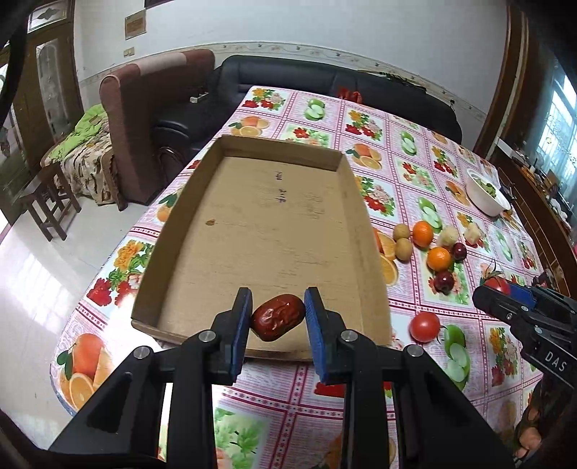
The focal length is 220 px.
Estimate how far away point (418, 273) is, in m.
0.242
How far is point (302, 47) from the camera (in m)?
1.195
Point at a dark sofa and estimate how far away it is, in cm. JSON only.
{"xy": [324, 86], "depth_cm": 119.6}
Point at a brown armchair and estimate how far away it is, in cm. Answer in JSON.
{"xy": [144, 119], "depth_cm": 98.1}
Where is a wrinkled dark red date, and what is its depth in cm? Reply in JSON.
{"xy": [276, 316], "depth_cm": 10.5}
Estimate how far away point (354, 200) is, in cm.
27.6
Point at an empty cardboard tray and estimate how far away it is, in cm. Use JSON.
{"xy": [273, 224], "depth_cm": 26.1}
